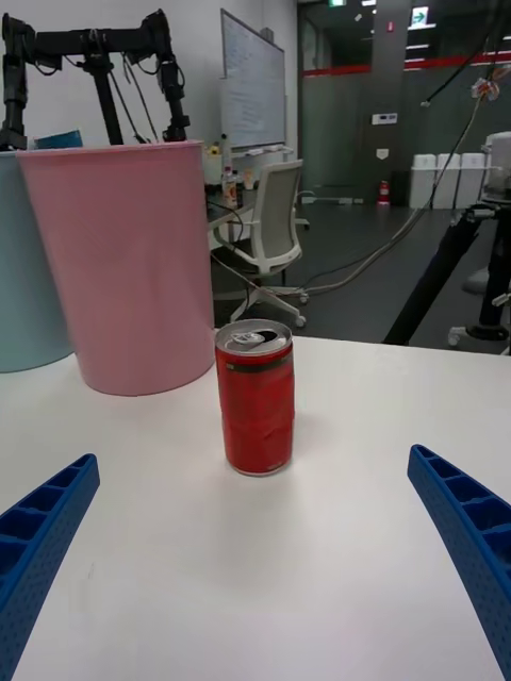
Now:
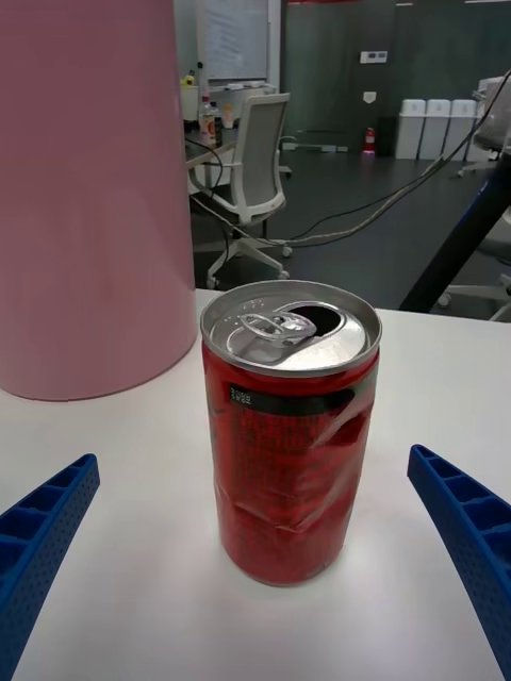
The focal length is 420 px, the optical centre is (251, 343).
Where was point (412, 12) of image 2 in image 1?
[418, 79]
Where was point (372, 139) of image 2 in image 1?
[386, 192]
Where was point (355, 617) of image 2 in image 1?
[293, 489]
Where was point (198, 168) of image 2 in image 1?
[222, 226]
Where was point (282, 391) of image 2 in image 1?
[246, 362]
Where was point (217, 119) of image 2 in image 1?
[238, 184]
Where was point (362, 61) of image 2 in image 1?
[374, 122]
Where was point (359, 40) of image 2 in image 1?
[370, 105]
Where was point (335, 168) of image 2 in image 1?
[352, 219]
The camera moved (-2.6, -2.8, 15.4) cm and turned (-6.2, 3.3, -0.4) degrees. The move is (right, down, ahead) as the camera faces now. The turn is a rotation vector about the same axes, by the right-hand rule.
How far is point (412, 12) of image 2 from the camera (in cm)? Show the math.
In image 1: (418, 79)
Lens distortion: too large to triangulate
Estimated depth ≈ 516.6 cm
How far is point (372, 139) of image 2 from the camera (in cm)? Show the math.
In image 1: (386, 192)
Lens distortion: small
With the camera's turn undone = (386, 192) rotated by (6.2, -3.3, 0.4) degrees = (367, 142)
Shift in x = 367 − 372 = -5 px, too small to triangulate
Estimated depth ≈ 593.6 cm
